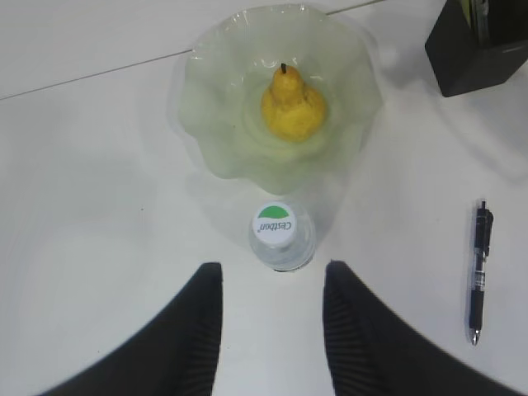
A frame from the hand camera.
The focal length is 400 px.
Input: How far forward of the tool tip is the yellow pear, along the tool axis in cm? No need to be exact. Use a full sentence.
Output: In the gripper's forward direction, the gap from the tips to the yellow pear measures 32 centimetres.
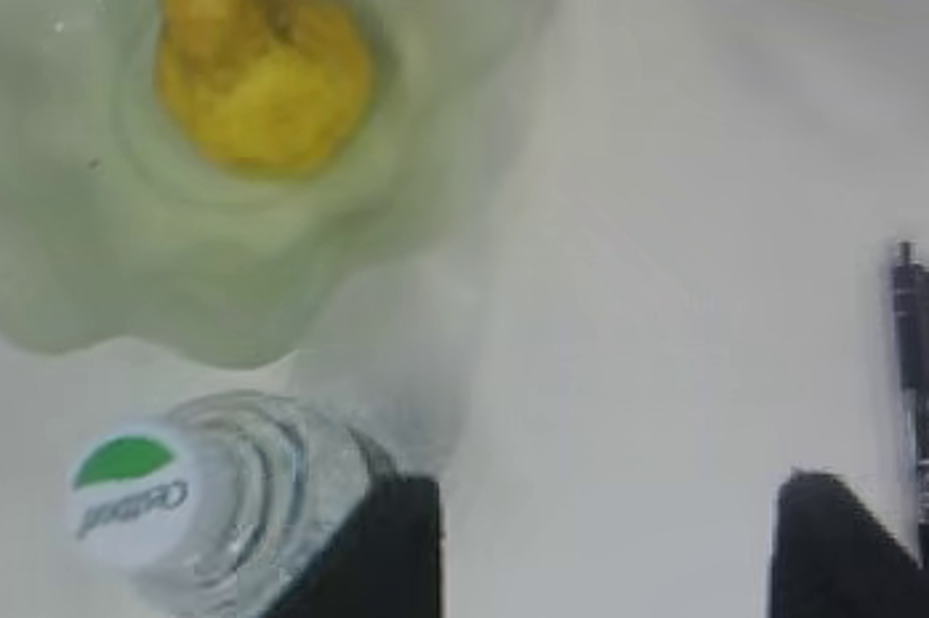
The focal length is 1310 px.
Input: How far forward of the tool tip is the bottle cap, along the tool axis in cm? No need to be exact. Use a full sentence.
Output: In the gripper's forward direction, the gap from the tips to the bottle cap measures 13 centimetres.
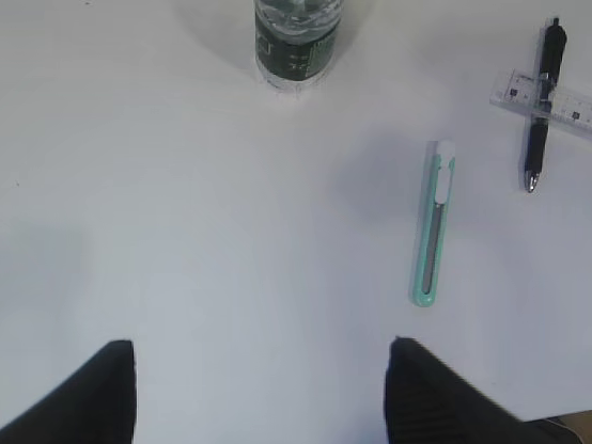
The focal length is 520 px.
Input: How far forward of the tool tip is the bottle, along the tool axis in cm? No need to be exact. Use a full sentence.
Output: In the gripper's forward direction, the gap from the tips to the bottle measures 26 centimetres.
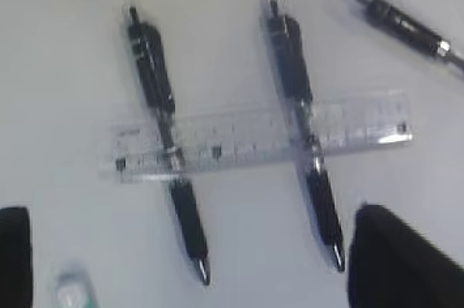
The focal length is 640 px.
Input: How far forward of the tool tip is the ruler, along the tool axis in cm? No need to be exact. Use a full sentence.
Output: In the gripper's forward direction, the gap from the tips to the ruler measures 22 centimetres.
